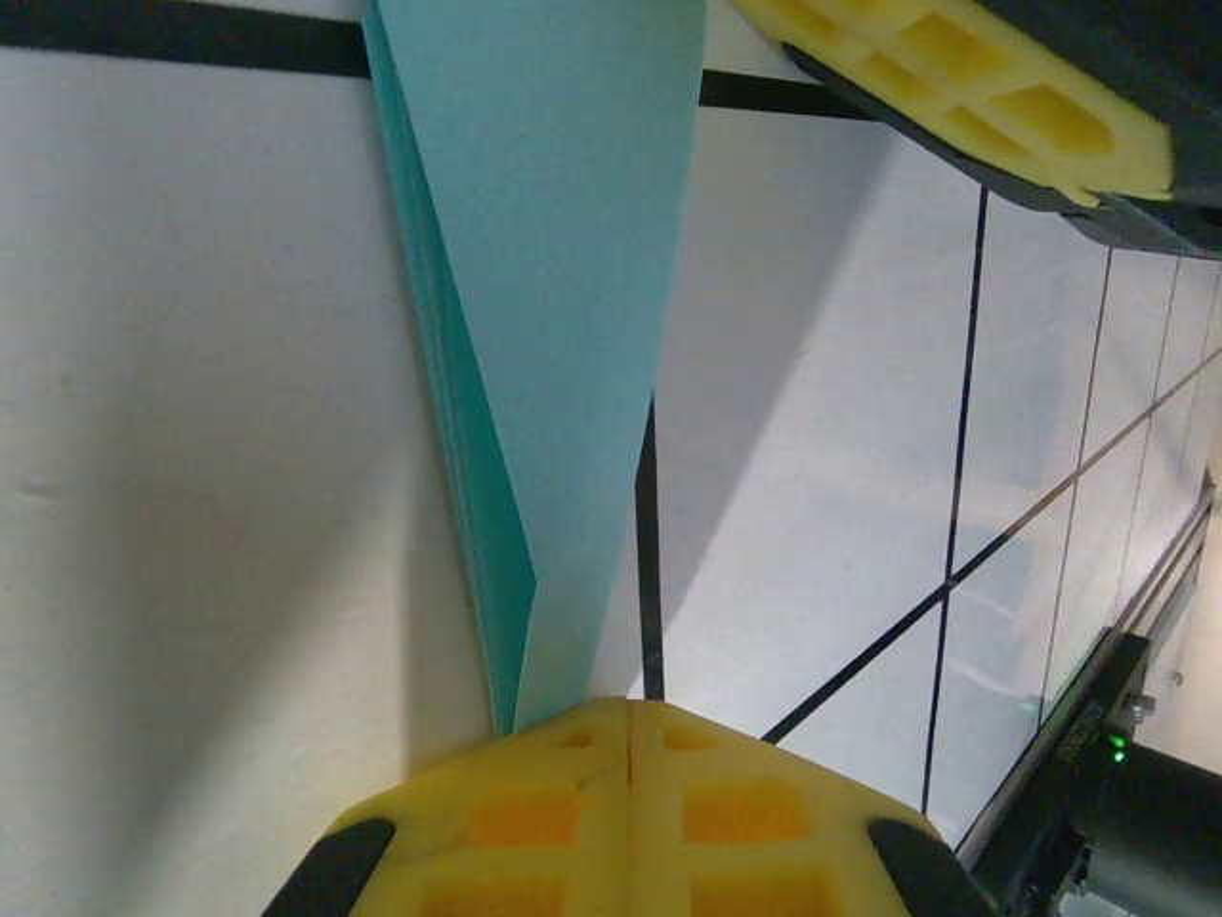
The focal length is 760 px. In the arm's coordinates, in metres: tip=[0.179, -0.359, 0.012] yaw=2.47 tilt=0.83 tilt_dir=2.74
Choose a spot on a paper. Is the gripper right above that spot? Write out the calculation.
Paper: at (541, 115)
Spot straight below the gripper: (595, 724)
Gap right in the picture ~ -0.008 m
Gap up in the picture ~ 0.070 m
Picture right, in the arm's axes = (cos(yaw), sin(yaw)) = (cos(2.47), sin(2.47)) = (-0.783, 0.622)
Picture up, in the arm's axes = (-sin(yaw), cos(yaw)) = (-0.622, -0.783)
Move = gap right * picture right + gap up * picture up = -0.008 * (-0.783, 0.622) + 0.070 * (-0.622, -0.783) = (-0.037, -0.060) m
Target = tip + move = (0.179, -0.359) + (-0.037, -0.060) = (0.142, -0.419) m
Length of the move = sqrt((-0.037)**2 + (-0.060)**2) = 0.070 m
Lined up (within 0.02 m)? 0.070 >= 0.02, so no
